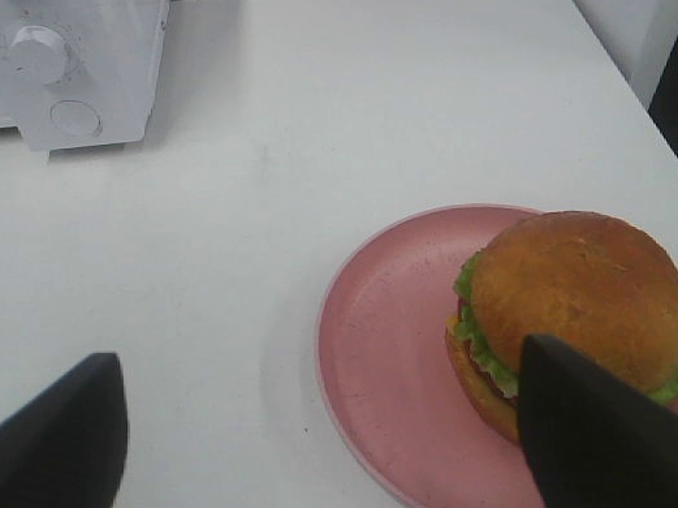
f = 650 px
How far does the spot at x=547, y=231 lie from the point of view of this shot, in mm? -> It's roughly 295 millimeters from the lens.
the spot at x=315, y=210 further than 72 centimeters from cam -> No
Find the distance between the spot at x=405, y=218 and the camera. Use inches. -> It's about 18.6 inches away.
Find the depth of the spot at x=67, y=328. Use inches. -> 16.8 inches, roughly.
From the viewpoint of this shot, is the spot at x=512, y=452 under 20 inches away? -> Yes
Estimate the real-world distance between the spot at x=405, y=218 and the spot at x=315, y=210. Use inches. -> About 2.6 inches.
